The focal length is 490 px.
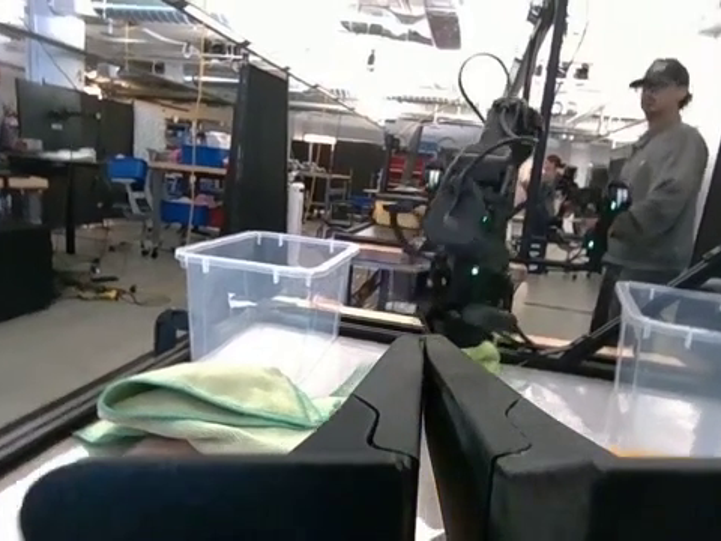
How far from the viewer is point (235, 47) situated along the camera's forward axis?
5291 mm

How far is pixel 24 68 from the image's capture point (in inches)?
193.16

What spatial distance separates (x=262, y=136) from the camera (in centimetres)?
367.2

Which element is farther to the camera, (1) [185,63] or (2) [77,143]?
(1) [185,63]

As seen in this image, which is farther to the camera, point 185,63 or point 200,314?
point 185,63

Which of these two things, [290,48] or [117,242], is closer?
[290,48]

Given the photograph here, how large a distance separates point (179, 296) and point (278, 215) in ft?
3.767

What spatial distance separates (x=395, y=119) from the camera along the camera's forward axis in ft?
17.456

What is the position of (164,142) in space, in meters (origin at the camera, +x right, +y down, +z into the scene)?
(-2.195, -1.442, 5.553)

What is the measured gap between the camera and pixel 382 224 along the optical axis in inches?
108.35

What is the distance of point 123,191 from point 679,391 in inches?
233.92

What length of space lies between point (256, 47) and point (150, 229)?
7.781 ft

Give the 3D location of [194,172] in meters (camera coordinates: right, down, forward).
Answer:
(-1.785, -1.061, 5.331)

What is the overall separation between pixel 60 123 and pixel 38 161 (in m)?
0.671

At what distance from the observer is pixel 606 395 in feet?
2.156

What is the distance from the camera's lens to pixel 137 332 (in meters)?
3.310

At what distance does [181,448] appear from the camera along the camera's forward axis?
16.42 inches
